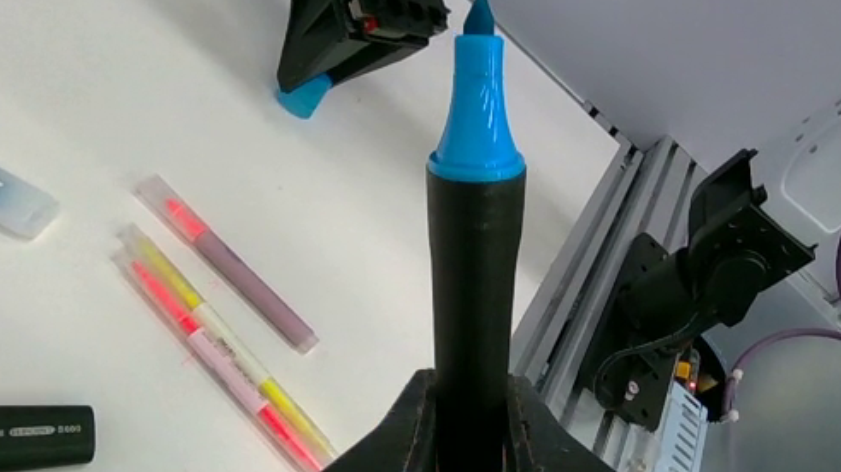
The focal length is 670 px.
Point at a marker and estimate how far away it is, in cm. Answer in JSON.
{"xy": [159, 197], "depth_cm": 34.4}
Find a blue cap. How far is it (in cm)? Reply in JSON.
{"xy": [303, 100], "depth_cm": 42.7}
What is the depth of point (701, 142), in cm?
74.9
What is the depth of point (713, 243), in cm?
43.1
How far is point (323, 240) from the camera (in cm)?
39.5
